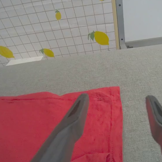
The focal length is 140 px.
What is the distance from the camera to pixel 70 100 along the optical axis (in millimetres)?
249

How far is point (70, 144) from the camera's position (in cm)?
7.7

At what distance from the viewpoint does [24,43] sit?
0.931 m

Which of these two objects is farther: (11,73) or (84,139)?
(11,73)

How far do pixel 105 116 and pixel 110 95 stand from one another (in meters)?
0.039

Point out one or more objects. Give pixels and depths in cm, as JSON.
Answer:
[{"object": "lemon-patterned tiled wall", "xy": [12, 15], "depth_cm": 84.0}]

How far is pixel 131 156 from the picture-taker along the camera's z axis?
154 mm

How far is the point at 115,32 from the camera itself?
2.672ft

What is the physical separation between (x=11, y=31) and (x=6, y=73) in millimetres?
596

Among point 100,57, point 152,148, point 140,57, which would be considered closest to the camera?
point 152,148

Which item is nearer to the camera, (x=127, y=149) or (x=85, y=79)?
(x=127, y=149)

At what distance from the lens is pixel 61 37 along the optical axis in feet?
2.882

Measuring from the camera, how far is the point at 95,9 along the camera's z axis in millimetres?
758

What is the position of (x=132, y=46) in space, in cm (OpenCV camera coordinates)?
(38.8, -26.0, 105.0)

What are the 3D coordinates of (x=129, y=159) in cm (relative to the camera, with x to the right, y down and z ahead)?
(5.4, 8.8, 15.3)

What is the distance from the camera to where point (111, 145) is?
6.55 inches

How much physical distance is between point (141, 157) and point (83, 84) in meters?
0.163

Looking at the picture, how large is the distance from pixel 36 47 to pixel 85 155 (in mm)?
870
